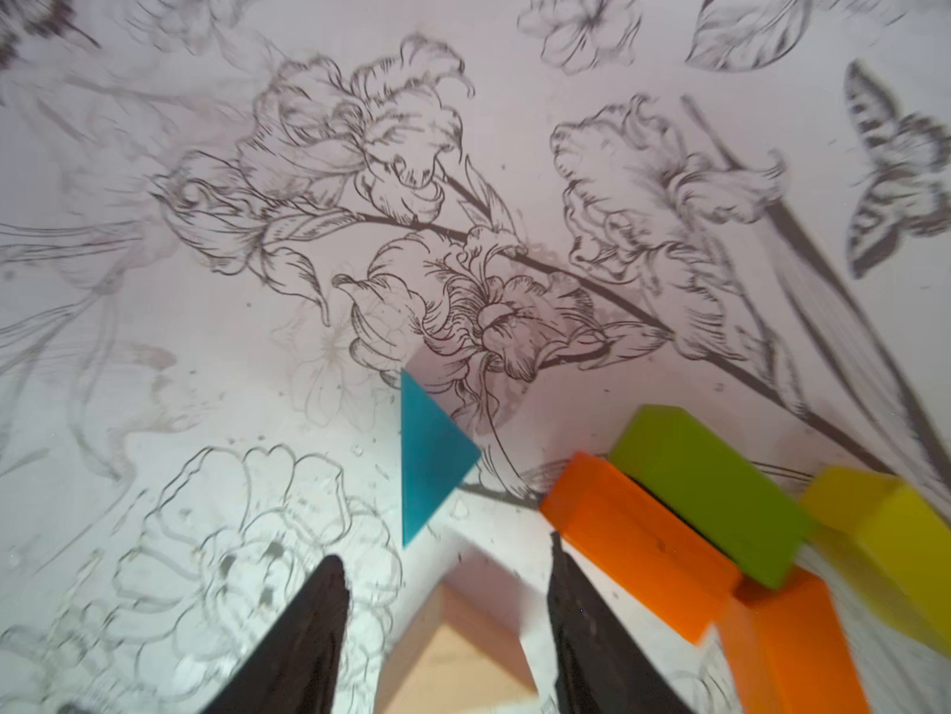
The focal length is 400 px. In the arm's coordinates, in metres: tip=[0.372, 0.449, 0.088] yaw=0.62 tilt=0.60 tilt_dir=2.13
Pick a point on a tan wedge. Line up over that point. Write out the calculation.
Tan wedge: pixel (454, 655)
Where the gripper would land: (441, 506)
Offset right in the image ≈ 0.005 m
Offset up in the image ≈ -0.040 m
Image right, in the arm's axes = (cos(yaw), sin(yaw)) = (cos(0.62), sin(0.62)) = (0.814, 0.581)
Image up, in the arm's axes = (-sin(yaw), cos(yaw)) = (-0.581, 0.814)
Move = offset right * image right + offset up * image up = 0.005 * (0.814, 0.581) + (-0.040) * (-0.581, 0.814) = (0.027, -0.030) m
New position = tip + move = (0.372, 0.449) + (0.027, -0.030) = (0.399, 0.419) m
Length of the move = sqrt(0.027^2 + (-0.030)^2) = 0.040 m
Lined up before the move (within 0.02 m)? 0.040 >= 0.02, so no
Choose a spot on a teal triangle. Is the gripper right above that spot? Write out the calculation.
Teal triangle: pixel (432, 460)
Where the gripper would land: (441, 506)
Offset right in the image ≈ -0.003 m
Offset up in the image ≈ 0.021 m
Image right, in the arm's axes = (cos(yaw), sin(yaw)) = (cos(0.62), sin(0.62)) = (0.814, 0.581)
Image up, in the arm's axes = (-sin(yaw), cos(yaw)) = (-0.581, 0.814)
Move = offset right * image right + offset up * image up = -0.003 * (0.814, 0.581) + 0.021 * (-0.581, 0.814) = (-0.015, 0.015) m
New position = tip + move = (0.372, 0.449) + (-0.015, 0.015) = (0.357, 0.464) m
Length of the move = sqrt((-0.015)^2 + 0.015^2) = 0.021 m
Lined up (within 0.02 m)? 0.021 >= 0.02, so no
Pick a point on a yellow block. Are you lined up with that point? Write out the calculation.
Yellow block: pixel (911, 557)
Where the gripper would land: (441, 506)
Offset right in the image ≈ 0.177 m
Offset up in the image ≈ -0.013 m
Image right, in the arm's axes = (cos(yaw), sin(yaw)) = (cos(0.62), sin(0.62)) = (0.814, 0.581)
Image up, in the arm's axes = (-sin(yaw), cos(yaw)) = (-0.581, 0.814)
Move = offset right * image right + offset up * image up = 0.177 * (0.814, 0.581) + (-0.013) * (-0.581, 0.814) = (0.152, 0.092) m
New position = tip + move = (0.372, 0.449) + (0.152, 0.092) = (0.524, 0.541) m
Length of the move = sqrt(0.152^2 + 0.092^2) = 0.178 m
Lined up (within 0.02 m)? 0.178 >= 0.02, so no
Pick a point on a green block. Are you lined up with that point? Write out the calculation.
Green block: pixel (706, 488)
Where the gripper would land: (441, 506)
Offset right in the image ≈ 0.098 m
Offset up in the image ≈ 0.011 m
Image right, in the arm's axes = (cos(yaw), sin(yaw)) = (cos(0.62), sin(0.62)) = (0.814, 0.581)
Image up, in the arm's axes = (-sin(yaw), cos(yaw)) = (-0.581, 0.814)
Move = offset right * image right + offset up * image up = 0.098 * (0.814, 0.581) + 0.011 * (-0.581, 0.814) = (0.073, 0.066) m
New position = tip + move = (0.372, 0.449) + (0.073, 0.066) = (0.445, 0.515) m
Length of the move = sqrt(0.073^2 + 0.066^2) = 0.098 m
Lined up (within 0.02 m)? 0.098 >= 0.02, so no
